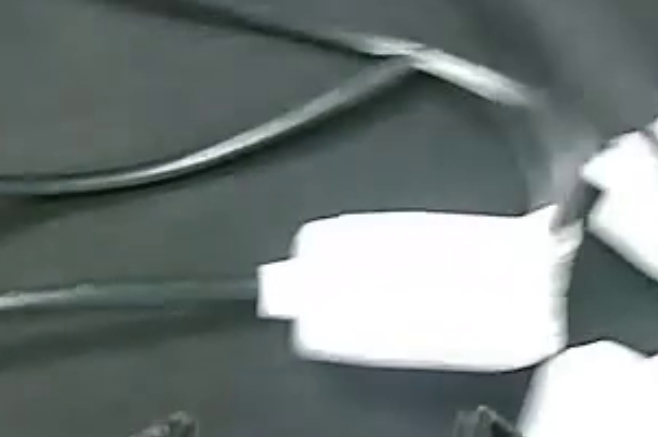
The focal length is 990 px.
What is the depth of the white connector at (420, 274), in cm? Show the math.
Physical size ≈ 3.2 cm
Endpoints: (418, 213), (424, 368)
Size in pixels = √((424 - 418)² + (368 - 213)²) = 155 px
Depth = focal length × physical size / size in pixels = 990 × 3.2 / 155 = 20.4 cm
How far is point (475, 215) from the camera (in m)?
0.219
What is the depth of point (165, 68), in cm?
21.9
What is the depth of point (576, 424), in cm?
19.1
